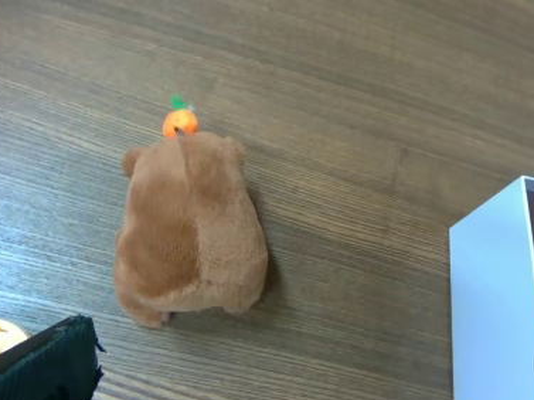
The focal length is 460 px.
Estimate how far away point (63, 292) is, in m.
0.27
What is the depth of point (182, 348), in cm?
27.1
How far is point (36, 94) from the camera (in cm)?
32.2
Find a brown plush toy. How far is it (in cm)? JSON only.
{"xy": [191, 263], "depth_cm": 22.0}
